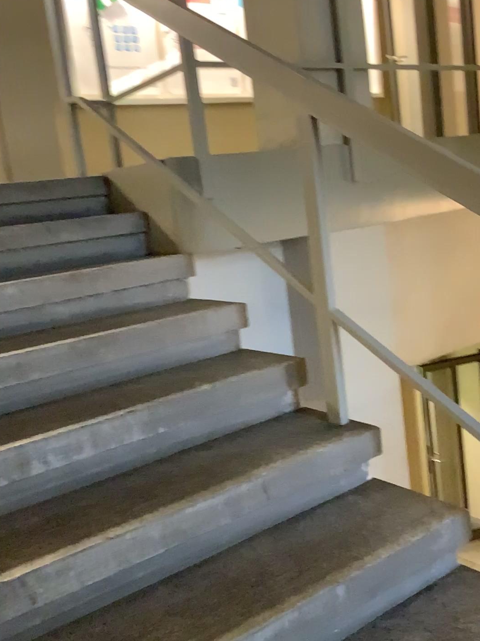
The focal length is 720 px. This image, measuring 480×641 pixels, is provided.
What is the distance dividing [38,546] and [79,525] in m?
0.10

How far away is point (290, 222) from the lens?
9.65 feet

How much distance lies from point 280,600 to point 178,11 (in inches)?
72.5

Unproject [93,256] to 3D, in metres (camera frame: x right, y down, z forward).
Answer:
(-0.54, -0.24, 2.68)

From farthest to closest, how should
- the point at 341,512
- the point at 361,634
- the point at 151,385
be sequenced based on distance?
the point at 151,385
the point at 341,512
the point at 361,634

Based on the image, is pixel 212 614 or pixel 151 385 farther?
pixel 151 385

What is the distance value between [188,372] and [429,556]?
2.89ft

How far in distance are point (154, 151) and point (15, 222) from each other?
0.79 meters

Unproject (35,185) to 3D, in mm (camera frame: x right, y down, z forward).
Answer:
(-819, -542, 2929)

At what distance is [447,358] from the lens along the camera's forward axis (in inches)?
160

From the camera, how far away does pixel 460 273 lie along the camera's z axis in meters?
4.19

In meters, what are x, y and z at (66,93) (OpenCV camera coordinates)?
(-0.72, -0.94, 3.03)

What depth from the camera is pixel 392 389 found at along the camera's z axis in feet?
10.5

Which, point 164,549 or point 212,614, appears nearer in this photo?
point 212,614

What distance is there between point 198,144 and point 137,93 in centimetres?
79

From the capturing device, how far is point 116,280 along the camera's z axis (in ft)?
7.90

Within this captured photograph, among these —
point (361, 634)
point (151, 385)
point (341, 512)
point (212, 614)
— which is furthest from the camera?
point (151, 385)

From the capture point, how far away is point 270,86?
1993 mm

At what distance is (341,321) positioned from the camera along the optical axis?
1789 millimetres

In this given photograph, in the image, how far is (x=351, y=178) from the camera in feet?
10.7

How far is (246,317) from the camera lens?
334cm

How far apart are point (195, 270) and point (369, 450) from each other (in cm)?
129

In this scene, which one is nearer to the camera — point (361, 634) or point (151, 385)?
point (361, 634)
